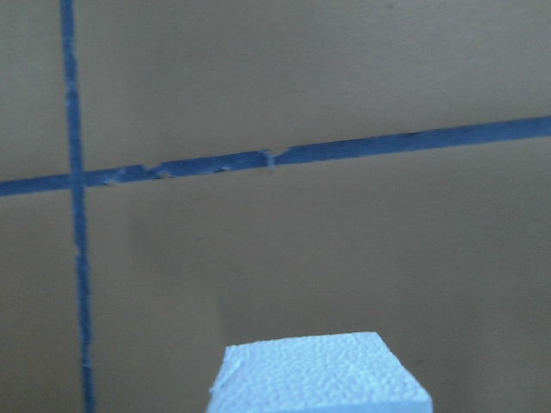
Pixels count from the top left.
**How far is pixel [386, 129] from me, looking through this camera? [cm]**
Somewhere near 21.5 cm.

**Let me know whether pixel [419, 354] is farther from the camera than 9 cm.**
Yep

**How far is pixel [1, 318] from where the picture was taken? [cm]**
Approximately 26.3 cm.

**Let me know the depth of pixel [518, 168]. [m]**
That's 0.200 m.

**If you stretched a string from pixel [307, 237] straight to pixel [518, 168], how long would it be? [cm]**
Somewhere around 11.3 cm.

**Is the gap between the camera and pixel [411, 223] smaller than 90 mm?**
Nope

